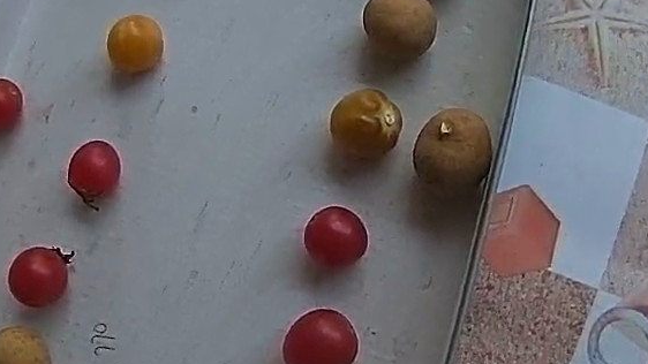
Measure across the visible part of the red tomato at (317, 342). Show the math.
Real size ≈ 2.4 cm
Opposite edges: (284, 342), (358, 342)
Size in pixels = 358 - 284 = 74 px
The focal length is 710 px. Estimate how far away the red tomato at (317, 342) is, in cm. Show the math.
Distance = focal length × real size / size in pixels = 710 × 2.4 / 74 = 23.0 cm
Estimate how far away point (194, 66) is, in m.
0.254
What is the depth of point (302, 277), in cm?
24.4
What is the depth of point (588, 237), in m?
0.237
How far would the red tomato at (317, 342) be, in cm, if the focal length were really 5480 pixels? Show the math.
Distance = focal length × real size / size in pixels = 5480 × 2.4 / 74 = 177.7 cm
